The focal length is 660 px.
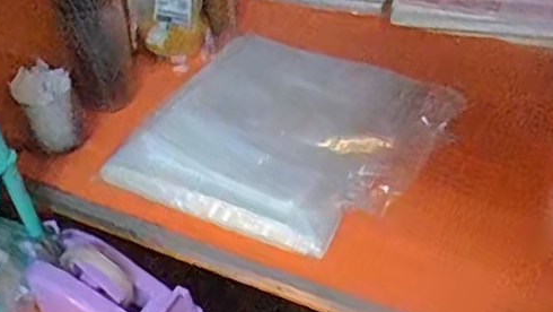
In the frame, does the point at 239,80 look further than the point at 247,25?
No

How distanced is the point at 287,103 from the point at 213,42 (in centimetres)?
19.5

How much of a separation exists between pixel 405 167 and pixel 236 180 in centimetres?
18.5

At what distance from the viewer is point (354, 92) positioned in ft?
2.641

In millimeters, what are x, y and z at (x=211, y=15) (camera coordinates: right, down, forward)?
(-94, -203, 949)

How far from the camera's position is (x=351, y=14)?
1.025 metres

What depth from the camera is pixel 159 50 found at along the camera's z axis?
3.221 ft

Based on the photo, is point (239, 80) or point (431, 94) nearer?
point (431, 94)

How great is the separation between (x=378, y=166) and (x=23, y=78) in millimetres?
439

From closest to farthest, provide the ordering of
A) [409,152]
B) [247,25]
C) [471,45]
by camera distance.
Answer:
[409,152]
[471,45]
[247,25]

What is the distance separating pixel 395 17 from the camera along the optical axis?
98.9 centimetres

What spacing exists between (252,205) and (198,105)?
0.186 m

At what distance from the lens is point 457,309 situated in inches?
27.23

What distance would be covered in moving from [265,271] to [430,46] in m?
0.501

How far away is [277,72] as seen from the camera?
0.879 meters

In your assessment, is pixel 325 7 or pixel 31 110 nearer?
pixel 31 110

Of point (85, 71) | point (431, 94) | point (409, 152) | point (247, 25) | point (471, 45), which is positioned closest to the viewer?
point (409, 152)

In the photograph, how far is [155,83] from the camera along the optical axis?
0.937m

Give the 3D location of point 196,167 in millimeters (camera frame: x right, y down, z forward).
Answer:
(-90, 13, 749)

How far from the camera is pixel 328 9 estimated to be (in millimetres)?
1037

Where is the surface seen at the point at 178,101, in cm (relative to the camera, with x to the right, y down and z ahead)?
(-12.3, -6.9, 83.1)

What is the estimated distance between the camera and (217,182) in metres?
0.731
